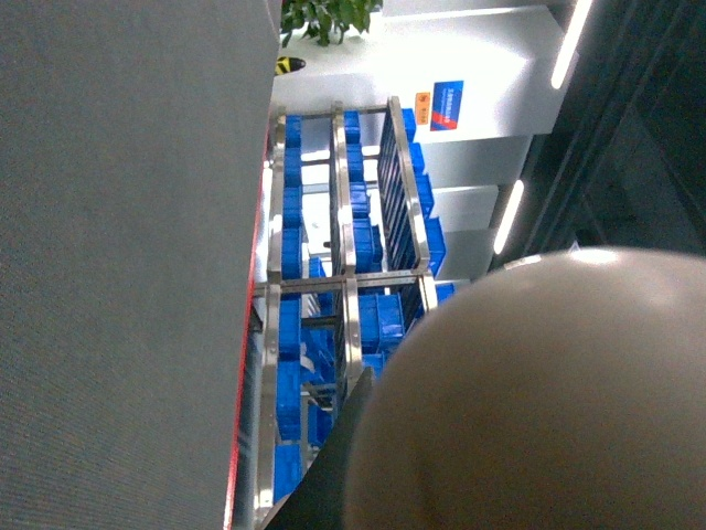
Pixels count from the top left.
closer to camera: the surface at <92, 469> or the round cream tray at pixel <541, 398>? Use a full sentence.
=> In this photo, of the surface at <92, 469> and the round cream tray at pixel <541, 398>, the one closer to the camera is the round cream tray at pixel <541, 398>.
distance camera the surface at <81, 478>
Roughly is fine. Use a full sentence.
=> The z-distance from the camera to the surface at <81, 478> is 10 inches.
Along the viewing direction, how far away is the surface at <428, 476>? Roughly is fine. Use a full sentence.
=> The estimated depth of the surface at <428, 476> from the camera is 3 inches.
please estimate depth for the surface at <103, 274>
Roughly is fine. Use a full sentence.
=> The camera is separated from the surface at <103, 274> by 12 inches.
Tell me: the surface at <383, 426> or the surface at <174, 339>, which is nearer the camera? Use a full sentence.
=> Between the surface at <174, 339> and the surface at <383, 426>, the nearer to the camera turns out to be the surface at <383, 426>.
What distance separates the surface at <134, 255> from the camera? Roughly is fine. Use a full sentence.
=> Seen from the camera, the surface at <134, 255> lies at a depth of 13 inches.
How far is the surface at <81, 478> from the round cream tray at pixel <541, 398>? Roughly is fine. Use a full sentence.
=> The Euclidean distance from the surface at <81, 478> to the round cream tray at pixel <541, 398> measures 11 inches.
